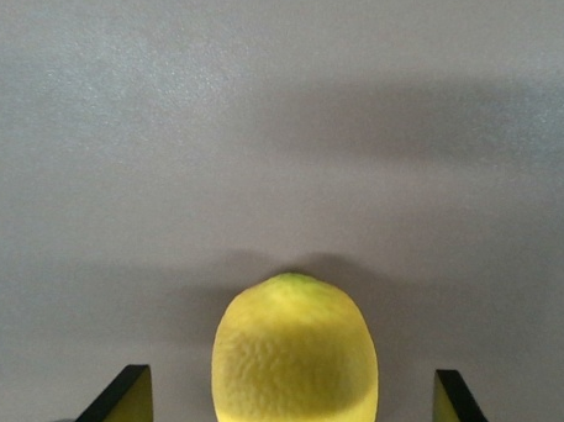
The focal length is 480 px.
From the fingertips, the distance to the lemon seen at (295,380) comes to 0.9 centimetres.
